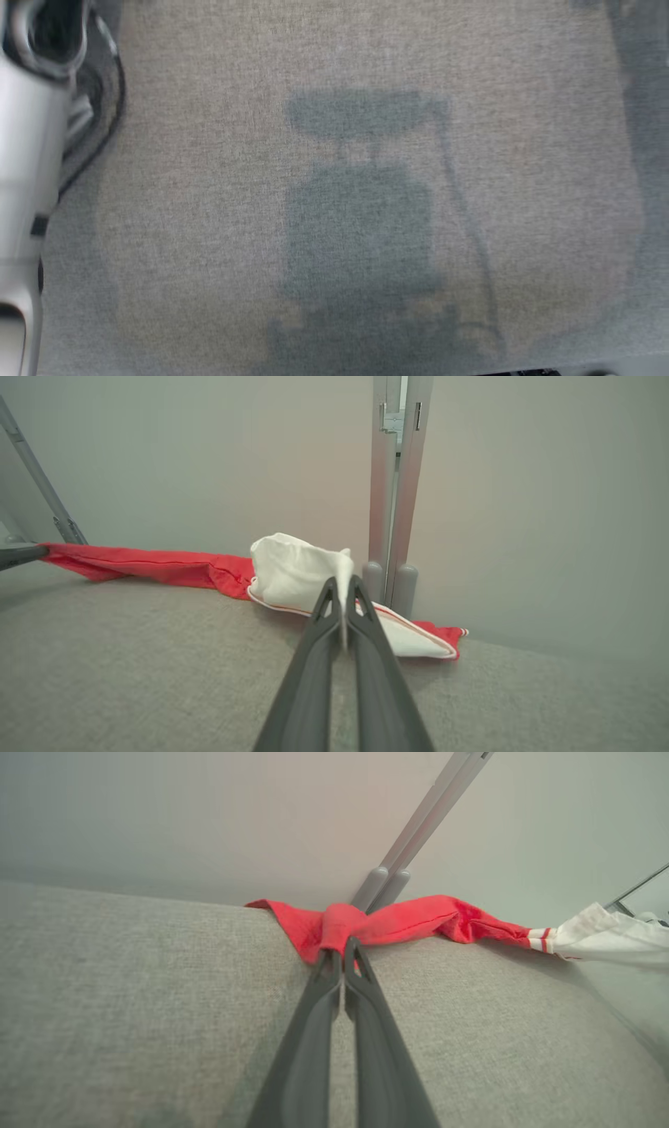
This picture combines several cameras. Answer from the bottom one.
> Let me know the depth of the cushion at <131, 1002>. Report lengths in metres.
0.094m
> Measure how much further back the spot at pixel <476, 1049> is relative to the spot at pixel <145, 980>. Report lengths in metres.
0.048m
> quick q: the spot at pixel <203, 972> under 0.07m from the cam?
no
> depth check: the spot at pixel <92, 1095> beyond the spot at pixel <458, 1023>?
no
> what is distance between the spot at pixel <145, 980> and the cushion at <131, 1002>
Report lengths in metres.
0.011m
